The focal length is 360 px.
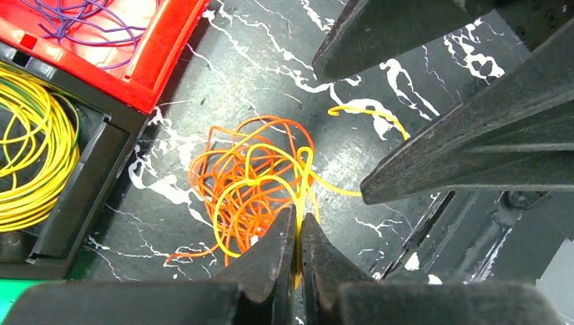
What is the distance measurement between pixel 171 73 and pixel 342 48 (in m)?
0.181

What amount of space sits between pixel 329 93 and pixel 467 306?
279mm

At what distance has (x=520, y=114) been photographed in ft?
0.264

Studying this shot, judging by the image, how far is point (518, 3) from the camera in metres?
0.128

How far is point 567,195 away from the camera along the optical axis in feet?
1.081

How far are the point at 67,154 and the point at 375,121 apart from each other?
0.231m

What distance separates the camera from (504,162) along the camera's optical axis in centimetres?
11.0

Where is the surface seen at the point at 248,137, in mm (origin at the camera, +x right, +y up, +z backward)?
(-30, 20, -288)

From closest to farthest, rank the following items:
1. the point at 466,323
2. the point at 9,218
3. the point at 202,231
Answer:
the point at 466,323, the point at 9,218, the point at 202,231

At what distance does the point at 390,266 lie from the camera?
30.2 cm

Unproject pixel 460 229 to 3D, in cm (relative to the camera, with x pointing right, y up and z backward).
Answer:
(15.6, -6.0, -31.4)

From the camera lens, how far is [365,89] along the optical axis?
30.5 centimetres

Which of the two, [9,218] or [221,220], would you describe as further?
[221,220]

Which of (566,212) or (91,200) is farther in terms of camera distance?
(566,212)

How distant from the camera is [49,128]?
0.249 meters

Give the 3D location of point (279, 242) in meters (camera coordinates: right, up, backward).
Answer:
(-0.002, -0.023, -0.102)

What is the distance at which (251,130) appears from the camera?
0.289 metres

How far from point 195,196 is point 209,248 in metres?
0.041

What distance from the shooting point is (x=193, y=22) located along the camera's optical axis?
0.256 metres

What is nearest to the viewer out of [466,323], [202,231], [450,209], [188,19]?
[466,323]

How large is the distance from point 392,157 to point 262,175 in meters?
0.186

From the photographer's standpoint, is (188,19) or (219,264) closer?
(188,19)

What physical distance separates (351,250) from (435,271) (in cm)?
8.1
